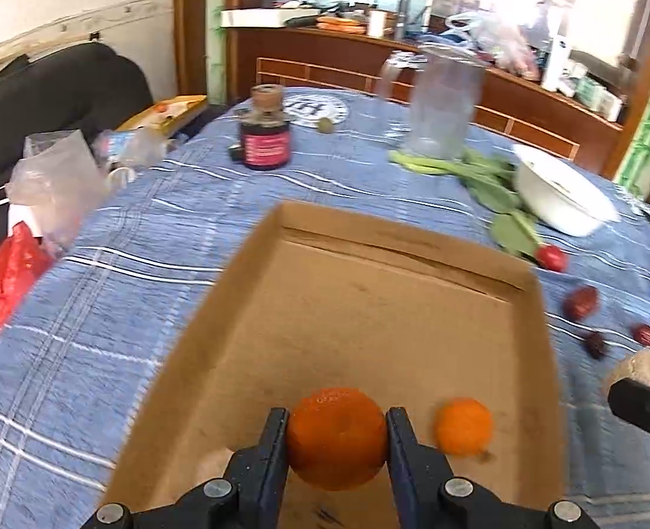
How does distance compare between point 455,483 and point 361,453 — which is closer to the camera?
point 455,483

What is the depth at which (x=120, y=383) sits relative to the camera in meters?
0.191

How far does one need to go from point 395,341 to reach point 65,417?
219mm

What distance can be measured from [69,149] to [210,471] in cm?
72.2

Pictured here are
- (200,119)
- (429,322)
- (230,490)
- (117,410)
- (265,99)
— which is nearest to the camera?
(230,490)

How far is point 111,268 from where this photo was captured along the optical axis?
254 millimetres

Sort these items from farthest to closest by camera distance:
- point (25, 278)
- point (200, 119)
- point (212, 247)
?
point (200, 119) > point (25, 278) > point (212, 247)

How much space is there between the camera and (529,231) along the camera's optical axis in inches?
13.26

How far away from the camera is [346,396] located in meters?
0.105

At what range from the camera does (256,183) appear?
34.5 centimetres

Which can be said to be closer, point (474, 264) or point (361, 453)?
point (361, 453)

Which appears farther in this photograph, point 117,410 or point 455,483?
point 117,410

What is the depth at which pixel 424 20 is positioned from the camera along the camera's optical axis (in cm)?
90.4

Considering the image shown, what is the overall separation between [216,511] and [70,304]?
0.773ft

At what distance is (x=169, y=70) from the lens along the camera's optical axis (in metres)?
1.231

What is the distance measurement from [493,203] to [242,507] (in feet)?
1.282

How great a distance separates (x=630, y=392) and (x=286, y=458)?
14.9cm

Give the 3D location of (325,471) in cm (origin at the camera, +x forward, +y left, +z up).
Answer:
(9.3, 0.0, -6.0)

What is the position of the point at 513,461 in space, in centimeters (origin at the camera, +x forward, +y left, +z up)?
(17.0, -11.2, -11.1)

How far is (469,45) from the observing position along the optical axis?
0.872 m

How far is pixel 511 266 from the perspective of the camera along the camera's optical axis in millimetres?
249

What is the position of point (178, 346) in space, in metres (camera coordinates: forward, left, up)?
(0.174, 0.076, -0.040)

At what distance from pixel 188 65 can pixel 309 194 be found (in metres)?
1.230
